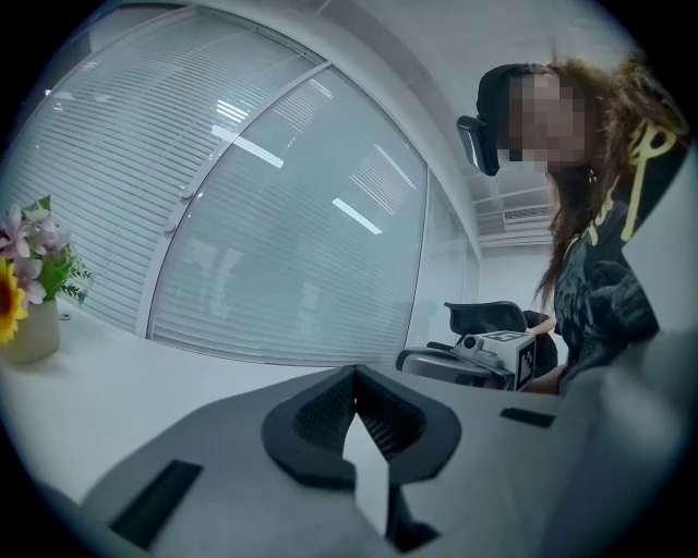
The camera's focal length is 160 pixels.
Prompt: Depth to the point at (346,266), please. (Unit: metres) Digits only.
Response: 0.654

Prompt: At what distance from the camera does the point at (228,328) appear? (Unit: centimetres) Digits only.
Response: 38.6

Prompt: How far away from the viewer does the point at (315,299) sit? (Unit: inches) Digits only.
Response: 22.4

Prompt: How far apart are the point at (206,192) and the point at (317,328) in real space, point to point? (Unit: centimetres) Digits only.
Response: 55.5

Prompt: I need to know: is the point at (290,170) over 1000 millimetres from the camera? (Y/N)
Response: N

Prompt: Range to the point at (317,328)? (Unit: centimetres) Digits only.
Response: 57.2

